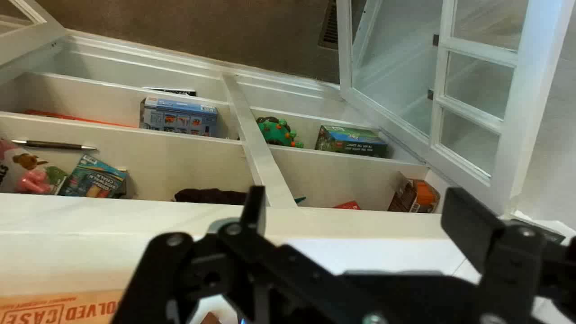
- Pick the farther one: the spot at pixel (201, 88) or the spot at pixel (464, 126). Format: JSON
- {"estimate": "spot at pixel (201, 88)"}
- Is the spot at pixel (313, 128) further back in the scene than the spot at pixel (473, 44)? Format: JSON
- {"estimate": true}
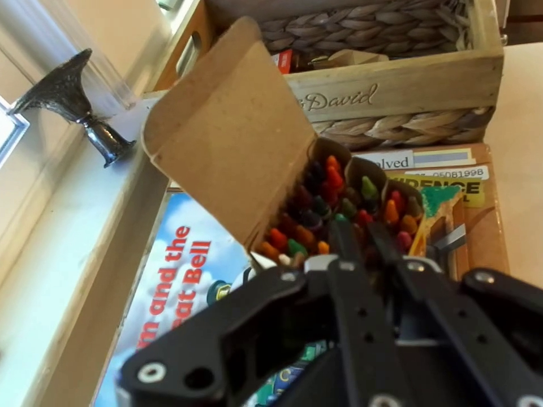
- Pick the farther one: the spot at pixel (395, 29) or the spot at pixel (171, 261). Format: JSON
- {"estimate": "spot at pixel (395, 29)"}
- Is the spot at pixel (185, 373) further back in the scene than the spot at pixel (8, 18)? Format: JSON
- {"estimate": false}
